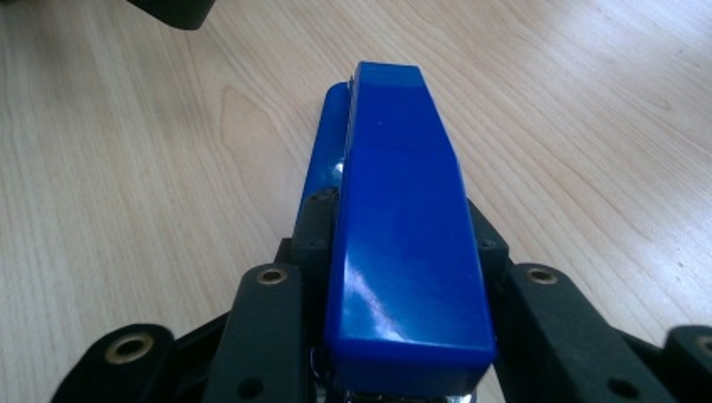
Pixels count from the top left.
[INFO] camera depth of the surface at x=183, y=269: 12 centimetres
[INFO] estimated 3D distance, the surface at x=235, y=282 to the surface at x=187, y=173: 5 centimetres
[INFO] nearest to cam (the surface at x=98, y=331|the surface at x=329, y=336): the surface at x=329, y=336
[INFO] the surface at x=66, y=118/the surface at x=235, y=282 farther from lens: the surface at x=66, y=118
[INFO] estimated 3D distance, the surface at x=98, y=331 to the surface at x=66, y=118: 9 centimetres
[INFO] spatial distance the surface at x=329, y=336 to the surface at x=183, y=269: 8 centimetres
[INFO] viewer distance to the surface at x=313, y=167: 13 centimetres
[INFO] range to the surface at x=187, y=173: 14 centimetres
